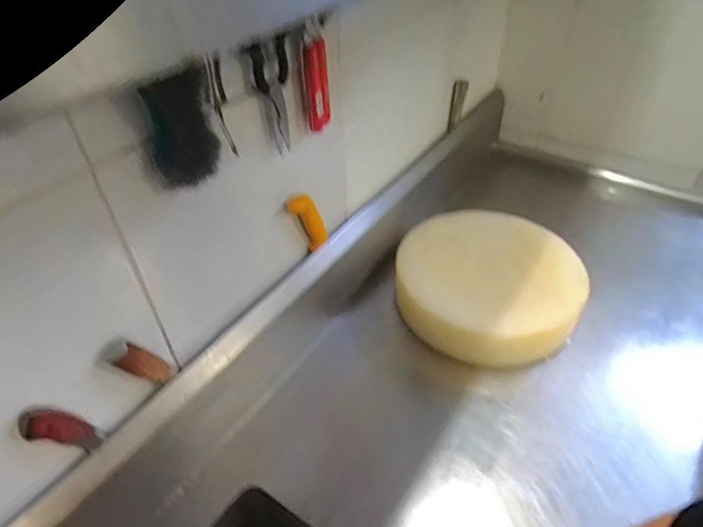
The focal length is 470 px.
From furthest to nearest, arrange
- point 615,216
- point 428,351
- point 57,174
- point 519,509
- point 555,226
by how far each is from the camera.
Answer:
point 555,226, point 615,216, point 428,351, point 519,509, point 57,174

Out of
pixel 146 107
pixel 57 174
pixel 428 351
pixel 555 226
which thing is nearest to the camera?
pixel 146 107

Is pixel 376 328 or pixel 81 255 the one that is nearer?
pixel 81 255

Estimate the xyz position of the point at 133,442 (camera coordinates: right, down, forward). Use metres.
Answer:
(-0.274, 0.225, 0.592)

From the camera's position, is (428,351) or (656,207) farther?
(656,207)

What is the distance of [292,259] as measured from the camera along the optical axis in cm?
80.6

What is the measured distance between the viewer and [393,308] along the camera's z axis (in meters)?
0.95

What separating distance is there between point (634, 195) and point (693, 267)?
0.828ft

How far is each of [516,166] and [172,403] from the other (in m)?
1.13

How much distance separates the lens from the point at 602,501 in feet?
2.23

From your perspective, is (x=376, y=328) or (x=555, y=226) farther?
(x=555, y=226)

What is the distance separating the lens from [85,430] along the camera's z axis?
0.53 metres

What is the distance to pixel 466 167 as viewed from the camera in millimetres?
1436

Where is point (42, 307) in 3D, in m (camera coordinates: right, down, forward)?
(-0.376, 0.053, 0.571)

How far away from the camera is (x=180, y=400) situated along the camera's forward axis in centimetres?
62.5

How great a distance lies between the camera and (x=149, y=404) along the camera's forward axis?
23.96 inches

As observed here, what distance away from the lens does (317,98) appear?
64.1cm

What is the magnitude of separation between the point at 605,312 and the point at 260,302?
2.317 ft

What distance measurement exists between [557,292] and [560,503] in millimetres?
351

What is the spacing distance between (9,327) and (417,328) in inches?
25.26

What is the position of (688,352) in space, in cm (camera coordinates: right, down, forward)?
(70.3, 18.6, 98.0)

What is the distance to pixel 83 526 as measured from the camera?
0.72 metres

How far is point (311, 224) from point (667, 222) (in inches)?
38.32
